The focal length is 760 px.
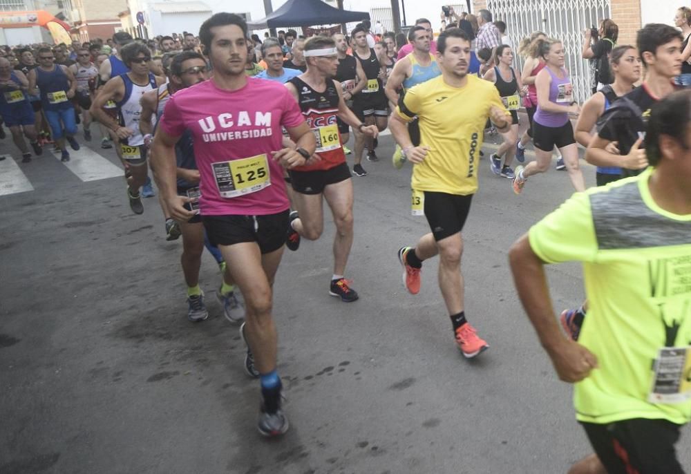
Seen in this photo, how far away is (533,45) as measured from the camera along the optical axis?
948 cm

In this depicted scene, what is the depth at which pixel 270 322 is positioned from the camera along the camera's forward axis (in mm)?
3766

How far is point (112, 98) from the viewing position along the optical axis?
305 inches

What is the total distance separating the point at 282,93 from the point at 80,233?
18.2 feet

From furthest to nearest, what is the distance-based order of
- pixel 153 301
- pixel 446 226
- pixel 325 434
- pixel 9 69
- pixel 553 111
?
pixel 9 69, pixel 553 111, pixel 153 301, pixel 446 226, pixel 325 434

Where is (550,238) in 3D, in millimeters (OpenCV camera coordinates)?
(540, 3, 2010)

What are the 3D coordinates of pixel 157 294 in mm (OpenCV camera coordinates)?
(-1560, 474, 6336)

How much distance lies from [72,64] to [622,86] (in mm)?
15188

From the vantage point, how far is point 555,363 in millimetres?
2072

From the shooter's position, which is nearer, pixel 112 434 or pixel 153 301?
pixel 112 434

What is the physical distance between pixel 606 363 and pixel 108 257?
20.9 ft

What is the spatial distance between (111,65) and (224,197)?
213 inches

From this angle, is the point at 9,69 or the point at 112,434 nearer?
the point at 112,434

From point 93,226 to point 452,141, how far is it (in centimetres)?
577

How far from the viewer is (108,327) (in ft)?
18.6

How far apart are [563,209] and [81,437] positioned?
3.00 meters

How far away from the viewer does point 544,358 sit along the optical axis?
429 cm

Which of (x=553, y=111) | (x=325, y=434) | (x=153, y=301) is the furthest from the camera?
(x=553, y=111)

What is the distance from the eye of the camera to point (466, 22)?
15430mm

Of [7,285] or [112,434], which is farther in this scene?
[7,285]

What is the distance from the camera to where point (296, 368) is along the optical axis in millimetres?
4570

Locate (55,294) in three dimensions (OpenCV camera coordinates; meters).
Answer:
(-2.51, 0.49, 6.60)

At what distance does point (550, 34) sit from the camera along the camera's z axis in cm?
1478
